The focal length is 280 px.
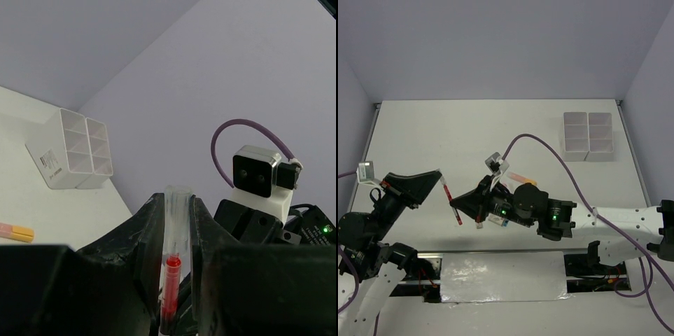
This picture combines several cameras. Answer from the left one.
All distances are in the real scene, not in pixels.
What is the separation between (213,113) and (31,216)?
59.1 cm

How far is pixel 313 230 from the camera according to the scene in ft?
0.92

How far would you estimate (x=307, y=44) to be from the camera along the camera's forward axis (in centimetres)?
77.7

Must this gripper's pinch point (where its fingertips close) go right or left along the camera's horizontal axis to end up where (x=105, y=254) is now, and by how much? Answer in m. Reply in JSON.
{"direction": "left", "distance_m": 0.020}

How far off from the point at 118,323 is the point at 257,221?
0.613 feet

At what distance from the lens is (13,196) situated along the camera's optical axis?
56.7cm

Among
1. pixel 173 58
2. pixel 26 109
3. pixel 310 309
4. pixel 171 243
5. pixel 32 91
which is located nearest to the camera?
pixel 310 309

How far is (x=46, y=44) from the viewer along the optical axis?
75.0 cm

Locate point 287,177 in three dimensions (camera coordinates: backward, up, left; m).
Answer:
(-0.245, -0.009, -0.110)

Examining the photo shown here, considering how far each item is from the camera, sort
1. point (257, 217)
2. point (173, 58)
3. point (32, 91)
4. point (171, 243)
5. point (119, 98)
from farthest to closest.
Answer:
point (119, 98), point (173, 58), point (32, 91), point (257, 217), point (171, 243)

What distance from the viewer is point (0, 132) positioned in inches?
25.93

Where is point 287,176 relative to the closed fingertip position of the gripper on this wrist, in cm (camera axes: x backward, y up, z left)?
(-9.4, 1.1, -10.5)

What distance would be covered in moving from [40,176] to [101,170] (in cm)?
17.6

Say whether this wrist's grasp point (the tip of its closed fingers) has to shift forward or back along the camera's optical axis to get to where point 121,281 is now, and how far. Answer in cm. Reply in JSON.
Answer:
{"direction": "back", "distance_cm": 9.6}

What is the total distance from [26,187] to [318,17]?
2.953 feet

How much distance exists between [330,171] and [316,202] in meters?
0.10

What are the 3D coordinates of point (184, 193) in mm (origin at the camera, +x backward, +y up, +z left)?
(-142, -13, -9)

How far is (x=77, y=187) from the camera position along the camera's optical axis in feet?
2.47

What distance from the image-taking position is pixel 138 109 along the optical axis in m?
0.98

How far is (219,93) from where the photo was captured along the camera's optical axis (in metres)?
0.87

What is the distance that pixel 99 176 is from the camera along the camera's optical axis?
0.77 m

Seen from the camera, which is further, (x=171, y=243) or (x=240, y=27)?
(x=240, y=27)

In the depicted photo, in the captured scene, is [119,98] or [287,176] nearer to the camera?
[287,176]

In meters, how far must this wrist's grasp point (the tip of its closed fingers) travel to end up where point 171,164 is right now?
0.78

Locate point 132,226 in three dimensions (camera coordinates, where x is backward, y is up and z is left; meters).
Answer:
(-0.097, -0.021, 0.012)

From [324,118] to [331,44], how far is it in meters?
0.21

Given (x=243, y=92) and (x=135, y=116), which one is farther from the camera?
(x=135, y=116)
